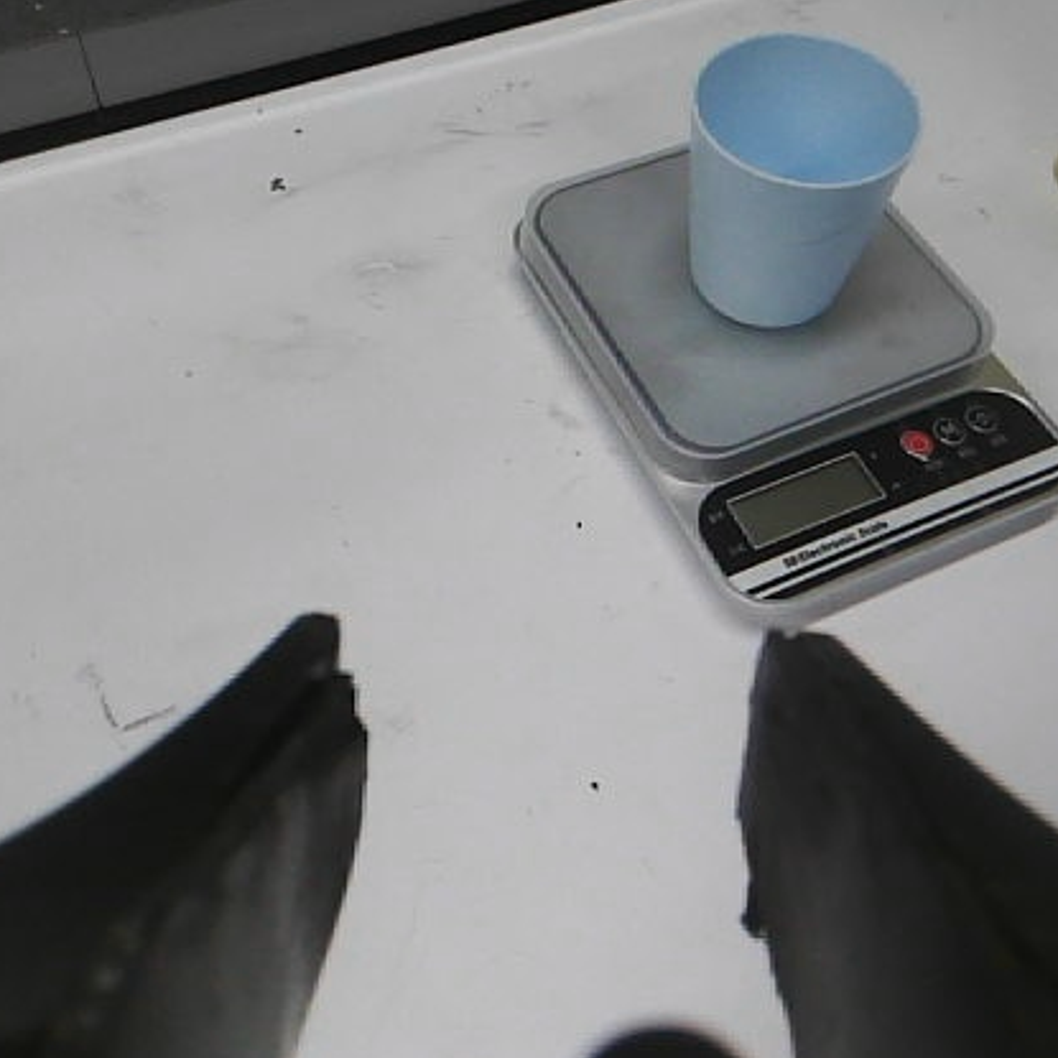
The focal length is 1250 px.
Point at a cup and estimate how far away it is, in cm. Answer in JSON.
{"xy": [806, 123], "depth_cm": 44.9}
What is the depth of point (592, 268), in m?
0.47
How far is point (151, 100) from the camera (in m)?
0.57
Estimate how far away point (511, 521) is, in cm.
44.8
